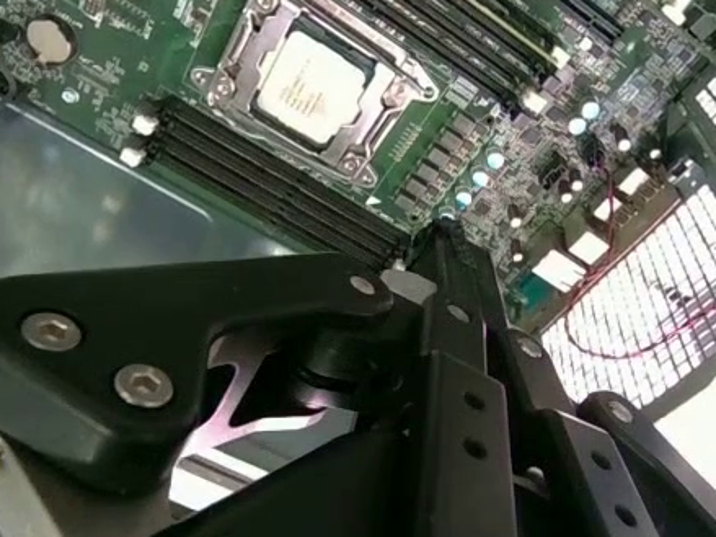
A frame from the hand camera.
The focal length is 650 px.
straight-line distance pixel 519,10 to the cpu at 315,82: 3.8 inches
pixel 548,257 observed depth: 12.6 inches
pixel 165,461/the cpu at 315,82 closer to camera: pixel 165,461
